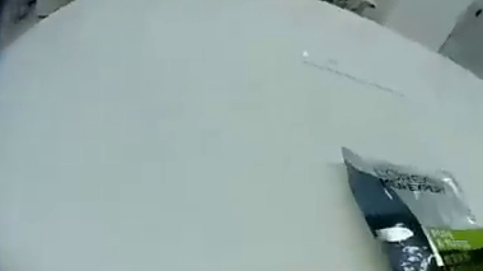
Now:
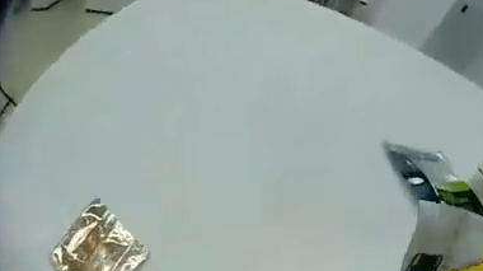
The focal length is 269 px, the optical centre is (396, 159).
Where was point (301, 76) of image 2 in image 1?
[232, 60]
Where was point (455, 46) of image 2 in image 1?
[470, 51]
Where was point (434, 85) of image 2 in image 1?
[445, 83]
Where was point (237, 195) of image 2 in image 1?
out of view
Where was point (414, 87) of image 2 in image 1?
[418, 81]
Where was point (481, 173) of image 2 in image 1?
out of view
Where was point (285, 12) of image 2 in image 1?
out of view
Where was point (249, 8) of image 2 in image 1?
out of view
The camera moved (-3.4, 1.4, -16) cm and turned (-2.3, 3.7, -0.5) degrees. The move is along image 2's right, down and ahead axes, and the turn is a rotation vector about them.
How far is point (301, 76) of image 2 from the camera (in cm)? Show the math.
Match in image 1: (232, 60)
Lens distortion: too large to triangulate
Depth by eye ≈ 35.6 cm
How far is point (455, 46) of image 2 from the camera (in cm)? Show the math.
Match in image 1: (470, 51)
Lens distortion: too large to triangulate
Depth by eye ≈ 320.3 cm
